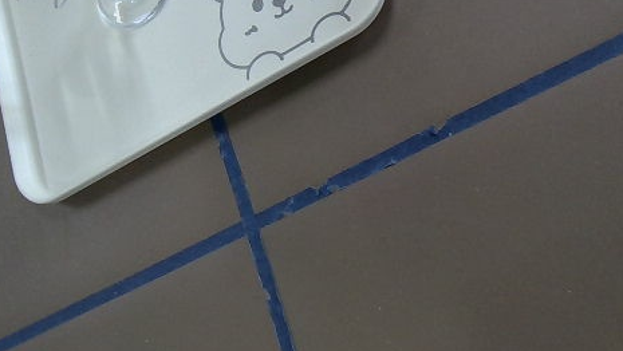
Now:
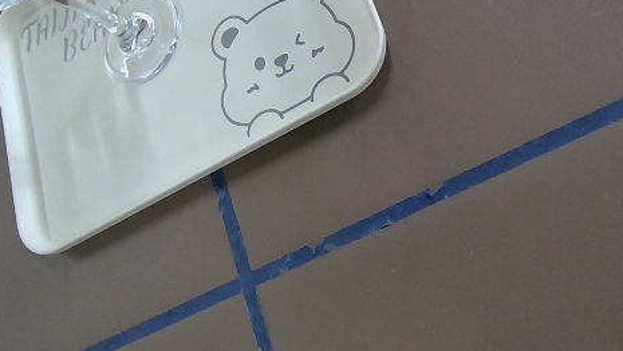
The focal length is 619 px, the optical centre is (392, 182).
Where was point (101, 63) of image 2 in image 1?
[93, 9]
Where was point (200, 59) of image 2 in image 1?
[195, 2]
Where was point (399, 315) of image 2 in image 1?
[405, 253]
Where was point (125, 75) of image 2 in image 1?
[118, 20]
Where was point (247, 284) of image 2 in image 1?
[250, 227]
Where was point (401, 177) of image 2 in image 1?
[404, 116]
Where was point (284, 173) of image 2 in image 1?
[285, 115]
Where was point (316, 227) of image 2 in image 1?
[319, 168]
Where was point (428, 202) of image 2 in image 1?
[432, 141]
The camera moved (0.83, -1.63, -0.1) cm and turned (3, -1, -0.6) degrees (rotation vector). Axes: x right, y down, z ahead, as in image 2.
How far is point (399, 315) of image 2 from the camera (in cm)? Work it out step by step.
Match in image 1: (405, 253)
Lens distortion: small
Corrected for the turn = (405, 253) rotated by (-3, 1, 0.6) degrees = (415, 286)
Parallax in y = 286 − 315 = -29 px
Pixels from centre = 286 − 182 = 104 px
Depth = (focal length × move down − pixels from centre × move ahead) / parallax = (619 × (-1.63) − 104 × (-0.1)) / (-29) = (-1008.97 − (-10.4)) / (-29) = -998.57 / (-29) = 34.4 cm
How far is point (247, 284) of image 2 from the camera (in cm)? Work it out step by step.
Match in image 1: (250, 227)
Lens distortion: small
Corrected for the turn = (250, 227) rotated by (-3, 1, 0.6) degrees = (260, 258)
Parallax in y = 258 − 284 = -26 px
Pixels from centre = 258 − 182 = 76 px
Depth = (focal length × move down − pixels from centre × move ahead) / parallax = (619 × (-1.63) − 76 × (-0.1)) / (-26) = (-1008.97 − (-7.6)) / (-26) = -1001.37 / (-26) = 38.5 cm
